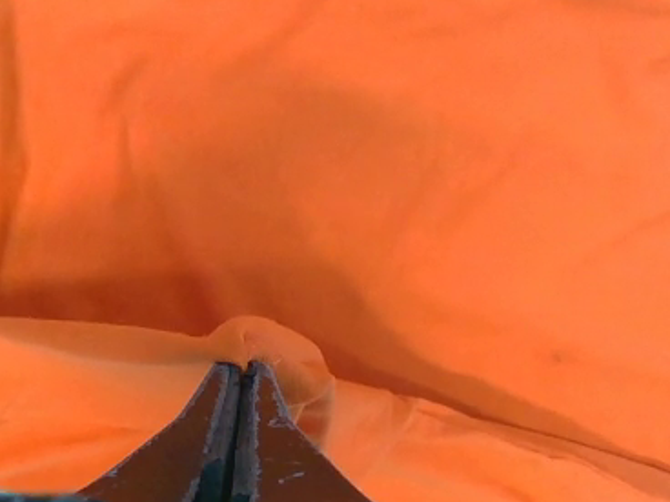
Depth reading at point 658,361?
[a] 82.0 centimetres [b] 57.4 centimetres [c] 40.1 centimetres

c

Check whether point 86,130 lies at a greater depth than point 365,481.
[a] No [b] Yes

a

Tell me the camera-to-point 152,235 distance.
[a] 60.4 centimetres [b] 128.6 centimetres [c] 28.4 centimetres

c

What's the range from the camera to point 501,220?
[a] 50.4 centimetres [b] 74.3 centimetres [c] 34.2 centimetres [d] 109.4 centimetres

c

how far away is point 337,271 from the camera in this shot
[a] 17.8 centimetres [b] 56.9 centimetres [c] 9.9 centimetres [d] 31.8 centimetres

d

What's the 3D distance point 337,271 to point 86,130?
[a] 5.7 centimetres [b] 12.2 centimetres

b

